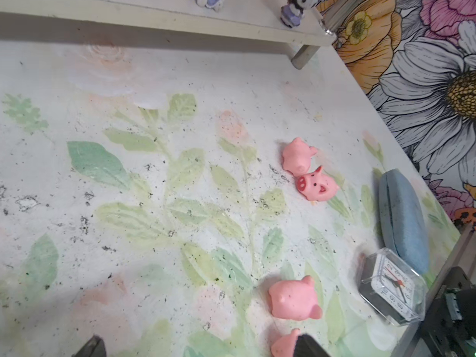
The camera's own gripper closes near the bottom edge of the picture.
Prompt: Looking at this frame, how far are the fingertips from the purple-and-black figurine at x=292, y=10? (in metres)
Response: 0.372

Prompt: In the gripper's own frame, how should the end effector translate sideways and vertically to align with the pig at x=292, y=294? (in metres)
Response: right by 0.075, down by 0.067

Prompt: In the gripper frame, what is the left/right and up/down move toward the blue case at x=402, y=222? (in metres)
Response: right by 0.265, down by 0.083

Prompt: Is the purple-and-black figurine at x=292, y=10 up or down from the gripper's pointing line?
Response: up

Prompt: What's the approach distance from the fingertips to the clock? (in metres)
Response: 0.152

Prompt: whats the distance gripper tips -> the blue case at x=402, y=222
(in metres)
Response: 0.360

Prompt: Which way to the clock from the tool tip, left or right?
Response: right

